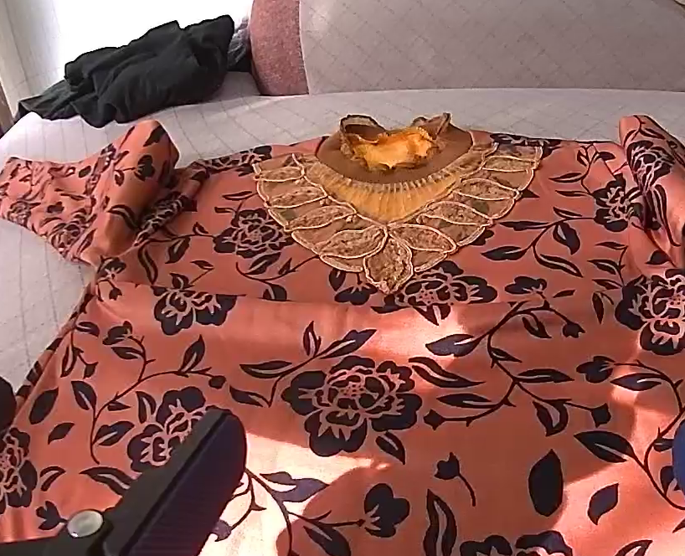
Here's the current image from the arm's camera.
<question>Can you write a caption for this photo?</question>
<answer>An orange floral top with a decorative neckline lies spread out on a pale quilted sofa in patchy sunlight.</answer>
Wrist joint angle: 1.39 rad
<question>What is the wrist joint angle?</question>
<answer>The wrist joint angle is 1.39 rad.</answer>
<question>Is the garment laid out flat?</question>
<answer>Yes, it is.</answer>
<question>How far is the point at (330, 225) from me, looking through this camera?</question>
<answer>0.428 meters.</answer>
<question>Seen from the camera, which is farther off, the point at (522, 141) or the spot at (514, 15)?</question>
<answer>The spot at (514, 15).</answer>
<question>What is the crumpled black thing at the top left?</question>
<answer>It looks like a bunched-up piece of dark fabric or clothing.</answer>
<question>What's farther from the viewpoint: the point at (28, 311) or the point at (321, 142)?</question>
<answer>The point at (321, 142).</answer>
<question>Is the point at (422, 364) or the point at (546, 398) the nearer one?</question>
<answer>The point at (546, 398).</answer>
